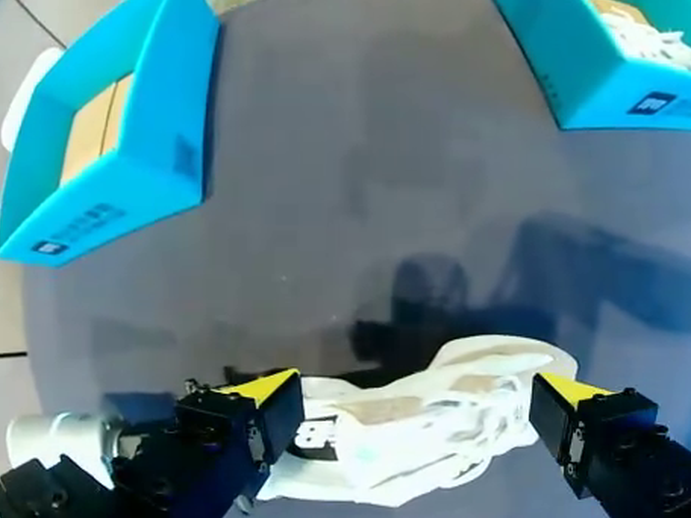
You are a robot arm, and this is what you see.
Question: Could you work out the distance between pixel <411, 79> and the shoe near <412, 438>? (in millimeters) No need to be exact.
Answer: about 347 mm

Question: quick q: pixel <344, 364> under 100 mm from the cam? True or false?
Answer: false

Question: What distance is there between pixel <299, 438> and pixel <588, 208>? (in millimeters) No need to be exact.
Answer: about 369 mm

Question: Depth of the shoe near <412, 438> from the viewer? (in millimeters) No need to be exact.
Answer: about 192 mm

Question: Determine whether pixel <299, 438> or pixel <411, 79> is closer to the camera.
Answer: pixel <299, 438>

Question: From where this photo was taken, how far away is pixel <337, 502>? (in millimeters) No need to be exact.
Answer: about 273 mm

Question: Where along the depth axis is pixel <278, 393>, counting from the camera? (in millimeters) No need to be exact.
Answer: about 98 mm

